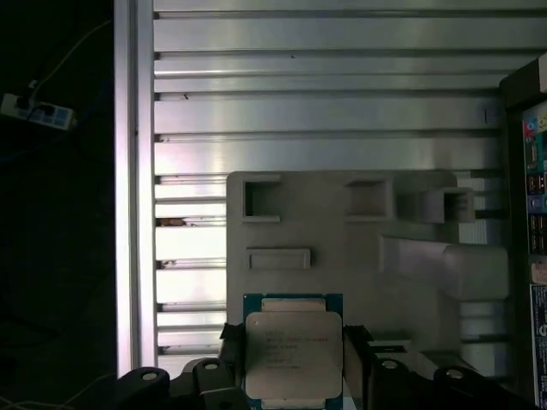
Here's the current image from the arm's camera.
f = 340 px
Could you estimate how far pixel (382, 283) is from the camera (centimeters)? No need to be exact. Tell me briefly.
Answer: Pixel (382, 283) lies at roughly 31 centimeters from the camera.
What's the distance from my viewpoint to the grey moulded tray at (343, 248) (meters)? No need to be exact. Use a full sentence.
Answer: From the viewpoint of this photo, the grey moulded tray at (343, 248) is 0.31 meters away.
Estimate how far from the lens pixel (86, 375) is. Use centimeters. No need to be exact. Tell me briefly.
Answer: The camera sees pixel (86, 375) at a depth of 109 centimeters.
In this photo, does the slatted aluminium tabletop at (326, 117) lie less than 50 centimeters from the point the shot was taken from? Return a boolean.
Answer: true
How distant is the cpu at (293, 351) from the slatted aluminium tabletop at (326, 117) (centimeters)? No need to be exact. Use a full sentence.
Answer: The actual distance between the slatted aluminium tabletop at (326, 117) and the cpu at (293, 351) is close to 24 centimeters.
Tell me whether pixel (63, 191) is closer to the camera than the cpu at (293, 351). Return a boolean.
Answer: false
